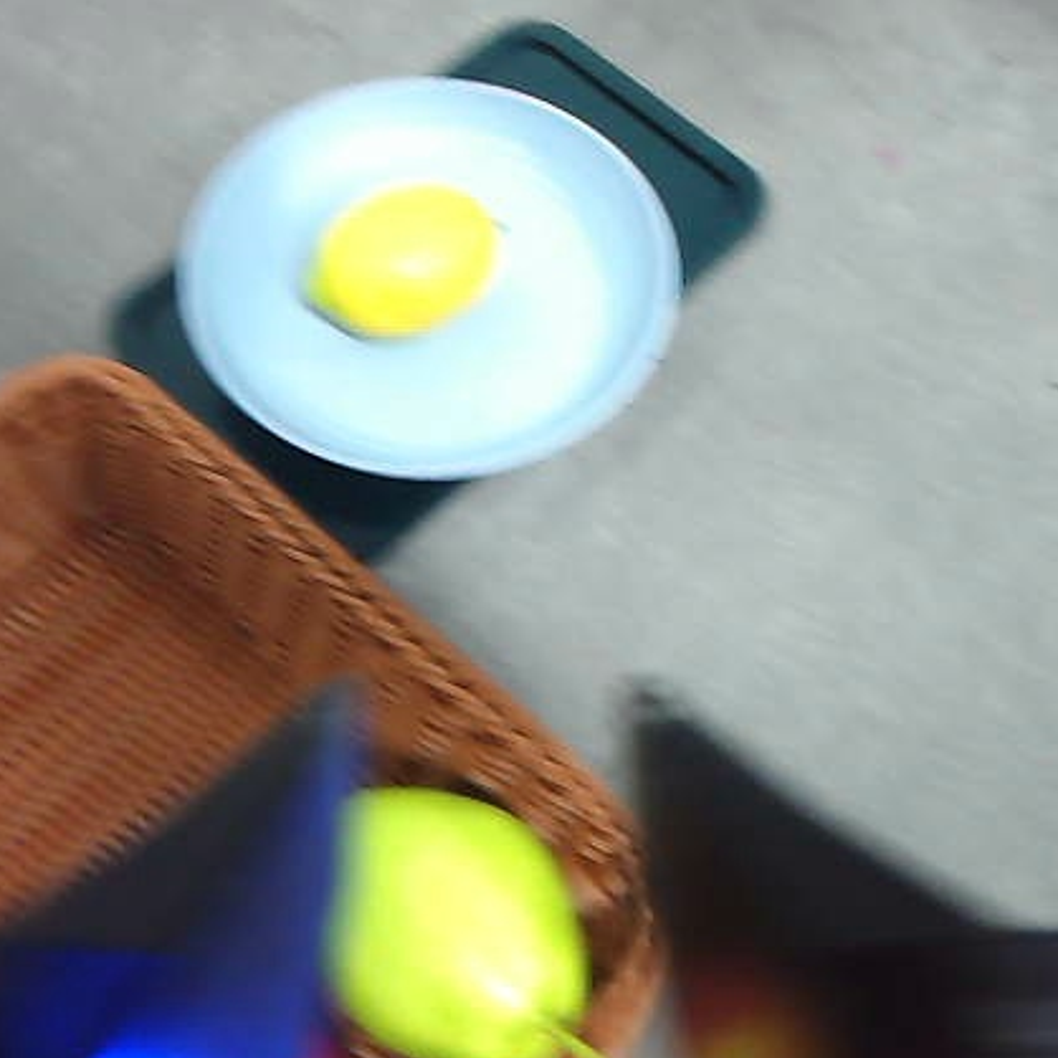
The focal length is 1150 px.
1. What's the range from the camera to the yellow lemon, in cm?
45
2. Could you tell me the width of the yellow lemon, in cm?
7
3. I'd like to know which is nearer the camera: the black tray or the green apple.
green apple
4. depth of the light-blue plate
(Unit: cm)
48
